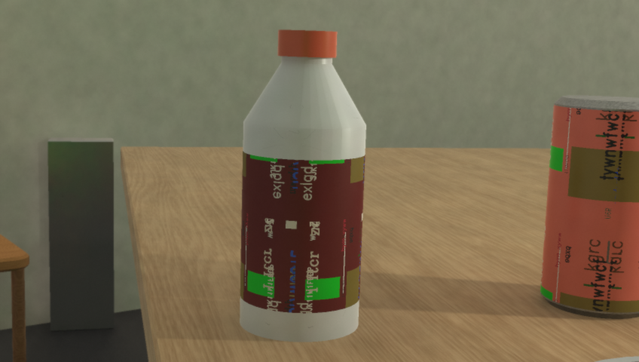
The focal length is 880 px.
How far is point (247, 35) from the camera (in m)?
3.170
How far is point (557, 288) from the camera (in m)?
0.507
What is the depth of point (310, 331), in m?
0.440
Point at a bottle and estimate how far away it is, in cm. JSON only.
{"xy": [302, 198], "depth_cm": 42.9}
